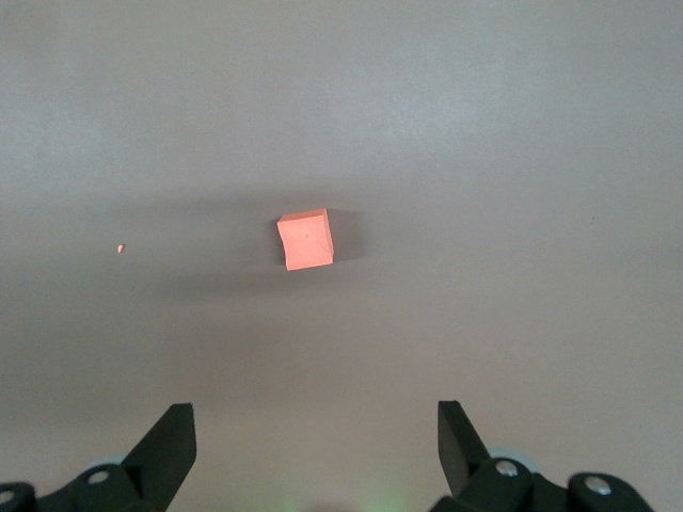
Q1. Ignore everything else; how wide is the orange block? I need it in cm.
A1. 6.0 centimetres

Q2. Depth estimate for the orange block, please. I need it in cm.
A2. 50.8 centimetres

